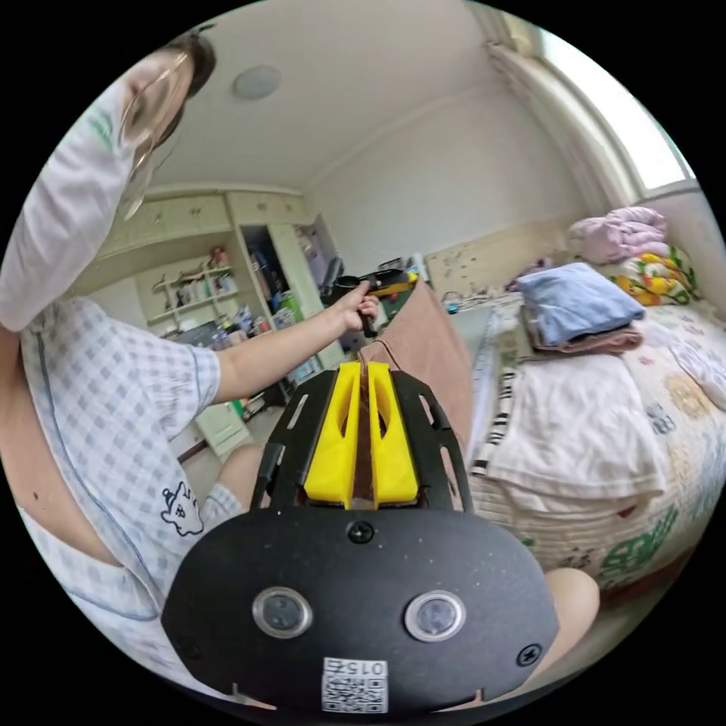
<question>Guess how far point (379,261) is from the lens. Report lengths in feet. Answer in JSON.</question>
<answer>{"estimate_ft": 10.0}</answer>
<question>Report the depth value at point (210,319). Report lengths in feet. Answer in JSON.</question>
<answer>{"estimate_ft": 8.4}</answer>
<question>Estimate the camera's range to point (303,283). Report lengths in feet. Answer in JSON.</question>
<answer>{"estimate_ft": 10.2}</answer>
